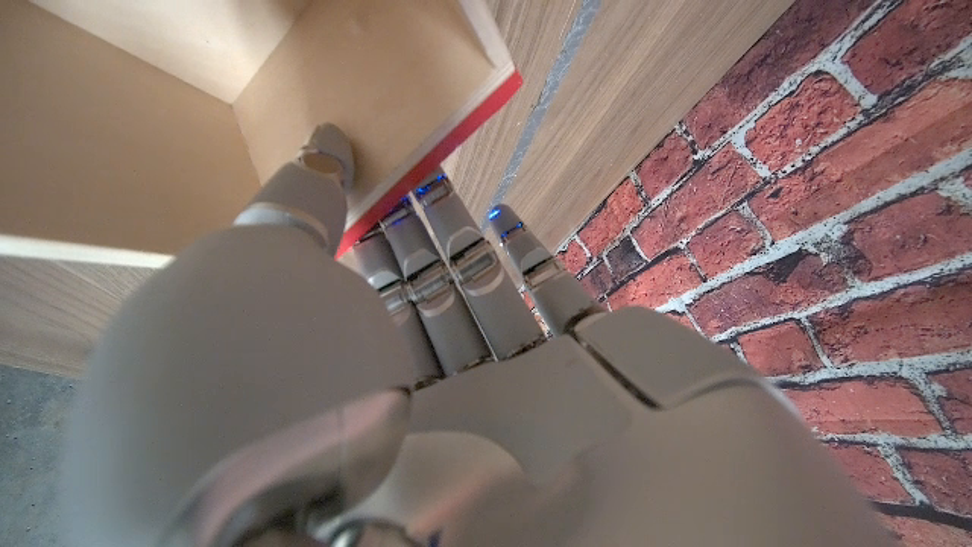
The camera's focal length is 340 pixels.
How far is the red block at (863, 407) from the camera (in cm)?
37.3
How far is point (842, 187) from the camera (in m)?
0.340
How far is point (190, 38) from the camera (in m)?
0.136
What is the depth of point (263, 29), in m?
0.144
